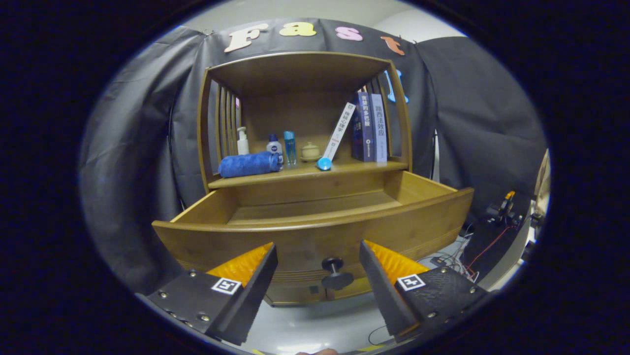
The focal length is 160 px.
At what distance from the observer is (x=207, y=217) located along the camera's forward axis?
284 mm

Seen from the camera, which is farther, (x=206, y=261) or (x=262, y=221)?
(x=262, y=221)

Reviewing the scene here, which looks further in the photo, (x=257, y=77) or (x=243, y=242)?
(x=257, y=77)

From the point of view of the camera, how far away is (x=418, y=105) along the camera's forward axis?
75.4 cm

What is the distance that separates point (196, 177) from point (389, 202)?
31.83 inches

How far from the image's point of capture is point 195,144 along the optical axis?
1.867 ft

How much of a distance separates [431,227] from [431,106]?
111.9cm

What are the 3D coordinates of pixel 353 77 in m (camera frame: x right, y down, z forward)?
(0.128, -0.459, 0.466)

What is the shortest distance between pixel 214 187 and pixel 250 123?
42.0 cm

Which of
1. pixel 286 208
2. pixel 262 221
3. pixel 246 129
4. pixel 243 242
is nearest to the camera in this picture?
pixel 243 242

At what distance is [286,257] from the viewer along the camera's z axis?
168 mm

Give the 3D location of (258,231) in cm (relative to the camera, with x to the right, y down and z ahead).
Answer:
(-6.4, 5.8, 15.6)

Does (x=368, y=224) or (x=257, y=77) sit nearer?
(x=368, y=224)

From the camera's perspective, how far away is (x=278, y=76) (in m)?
0.424

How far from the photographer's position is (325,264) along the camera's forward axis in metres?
0.170

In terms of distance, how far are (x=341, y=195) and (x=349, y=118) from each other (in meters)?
0.298

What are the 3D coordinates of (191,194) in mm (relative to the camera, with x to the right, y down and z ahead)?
(-628, 55, 610)

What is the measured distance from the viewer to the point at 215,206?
0.327 meters

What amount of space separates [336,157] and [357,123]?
0.741ft

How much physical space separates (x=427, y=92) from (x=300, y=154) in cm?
103.6

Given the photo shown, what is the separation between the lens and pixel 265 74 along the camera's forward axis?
389 millimetres

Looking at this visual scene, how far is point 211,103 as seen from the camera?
53.5 cm

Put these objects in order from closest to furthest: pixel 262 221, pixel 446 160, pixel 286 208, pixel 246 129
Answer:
pixel 262 221 < pixel 286 208 < pixel 246 129 < pixel 446 160
